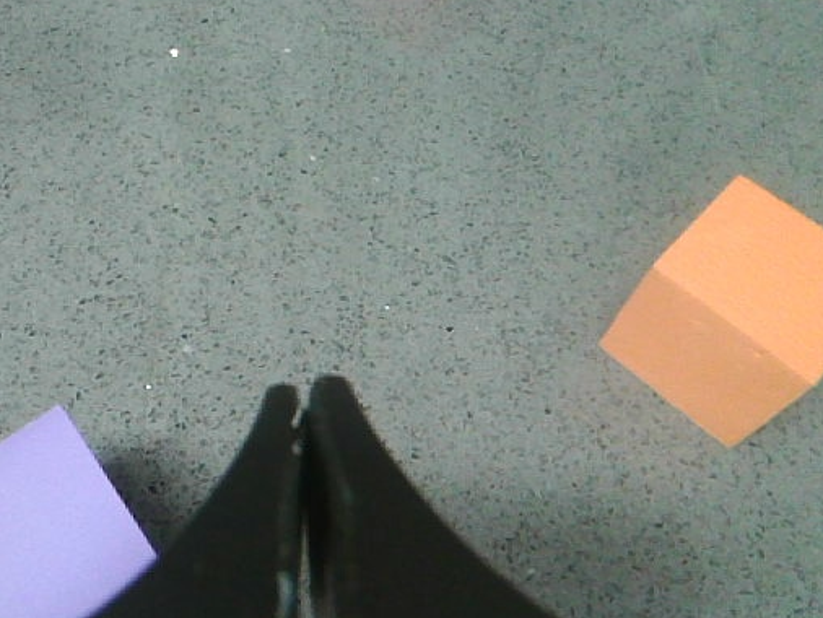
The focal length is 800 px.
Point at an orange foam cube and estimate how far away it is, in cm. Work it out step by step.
Position in the image: (724, 327)
Endpoints: (672, 404), (814, 223)
Apparent size = sqrt((814 - 672)^2 + (404 - 223)^2) = 230 px
Physical size: about 8.3 cm
Distance from the camera = focal length * physical size / apparent size = 800 * 8.3 / 230 = 28.9 cm
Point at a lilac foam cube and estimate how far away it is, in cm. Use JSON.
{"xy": [23, 542], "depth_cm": 22.2}
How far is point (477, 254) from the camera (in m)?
0.350
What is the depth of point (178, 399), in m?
0.309
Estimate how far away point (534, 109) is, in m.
0.400
